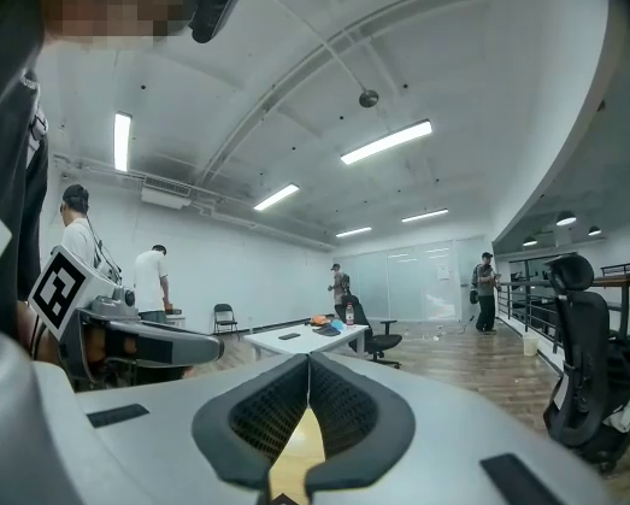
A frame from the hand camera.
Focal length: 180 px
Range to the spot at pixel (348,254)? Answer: 23.2 feet.
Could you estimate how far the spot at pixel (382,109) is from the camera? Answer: 7.8 feet.
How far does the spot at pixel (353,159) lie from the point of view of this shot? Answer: I'd estimate 7.9 feet.
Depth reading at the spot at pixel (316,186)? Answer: Estimated at 15.2 feet.
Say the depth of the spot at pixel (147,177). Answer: Maybe 8.4 feet.
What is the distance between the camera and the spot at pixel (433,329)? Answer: The spot at pixel (433,329) sits about 12.7 feet away.
